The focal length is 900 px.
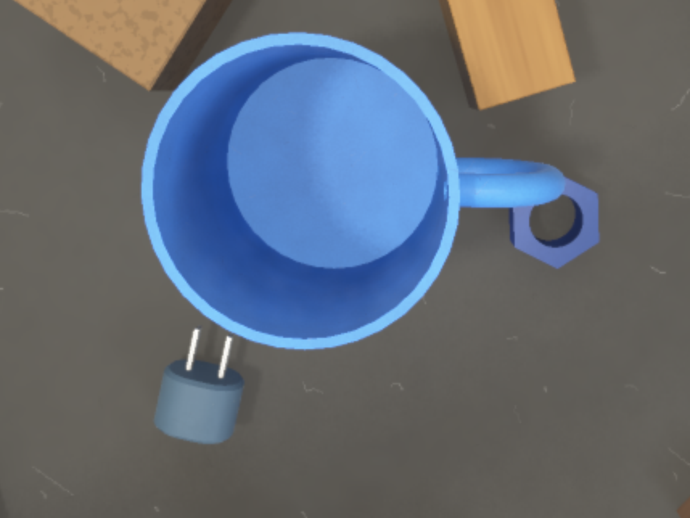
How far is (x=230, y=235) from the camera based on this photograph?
325 mm

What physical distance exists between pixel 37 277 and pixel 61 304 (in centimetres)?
1.4

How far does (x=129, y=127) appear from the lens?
14.08 inches

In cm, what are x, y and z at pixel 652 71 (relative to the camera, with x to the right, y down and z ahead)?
(11.8, -7.2, 33.9)

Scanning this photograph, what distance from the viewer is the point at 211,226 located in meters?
0.31

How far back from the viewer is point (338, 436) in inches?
14.77

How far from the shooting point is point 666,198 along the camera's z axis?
1.140 feet

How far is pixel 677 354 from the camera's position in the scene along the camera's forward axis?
359 millimetres

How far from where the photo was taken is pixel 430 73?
345 mm

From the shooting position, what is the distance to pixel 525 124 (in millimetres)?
346

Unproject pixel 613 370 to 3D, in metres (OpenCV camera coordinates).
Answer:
(0.110, 0.046, 0.362)

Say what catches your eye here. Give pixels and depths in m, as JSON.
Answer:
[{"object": "charger", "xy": [200, 398], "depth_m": 0.348}, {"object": "mug", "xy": [312, 190], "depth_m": 0.353}, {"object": "nut", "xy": [566, 242], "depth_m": 0.341}]
